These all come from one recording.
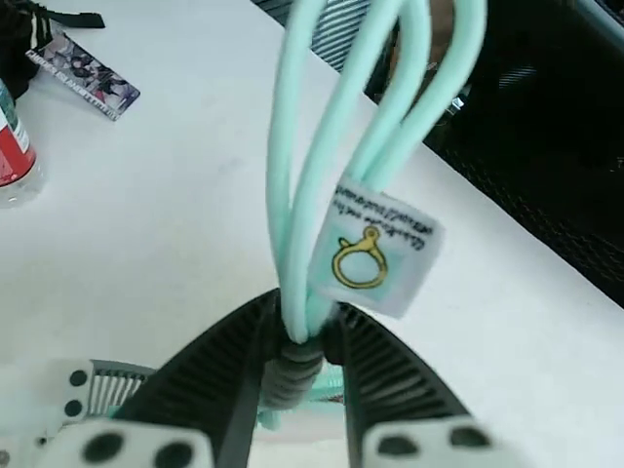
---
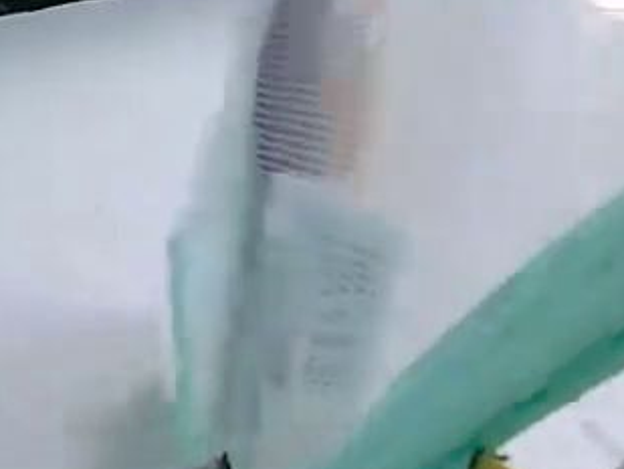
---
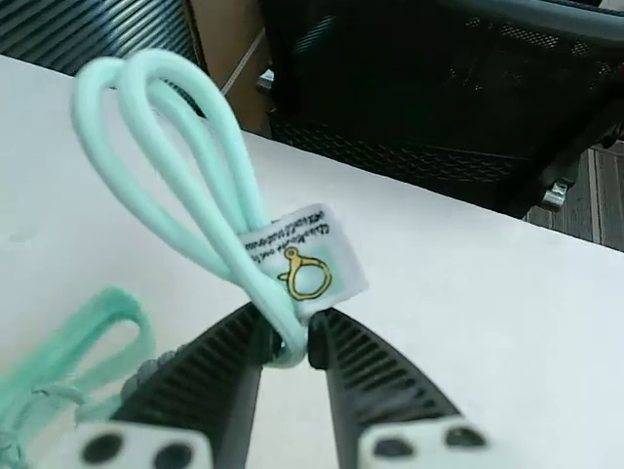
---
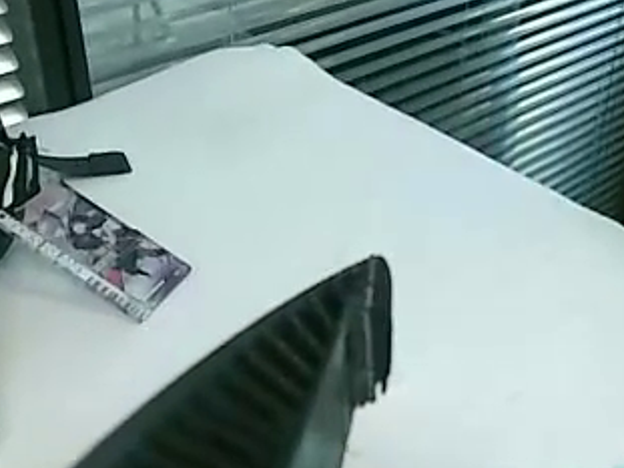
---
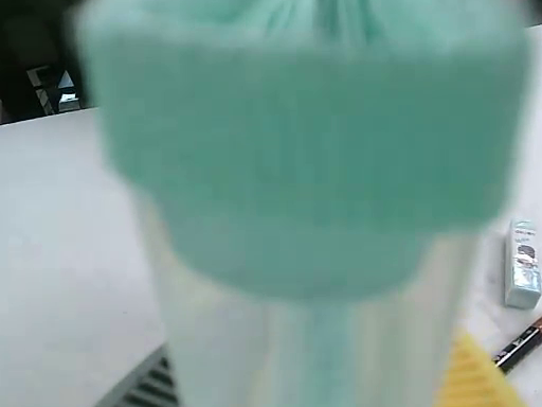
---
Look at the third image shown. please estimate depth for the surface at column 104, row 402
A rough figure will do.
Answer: 32 centimeters
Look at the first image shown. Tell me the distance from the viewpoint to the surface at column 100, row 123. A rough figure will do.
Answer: 44 centimeters
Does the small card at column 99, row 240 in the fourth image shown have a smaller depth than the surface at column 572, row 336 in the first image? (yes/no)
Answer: No
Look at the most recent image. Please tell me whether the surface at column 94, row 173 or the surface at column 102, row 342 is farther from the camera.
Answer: The surface at column 94, row 173
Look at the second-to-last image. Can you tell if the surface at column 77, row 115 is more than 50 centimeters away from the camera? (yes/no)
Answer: Yes
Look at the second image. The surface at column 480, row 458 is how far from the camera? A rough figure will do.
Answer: 13 centimeters
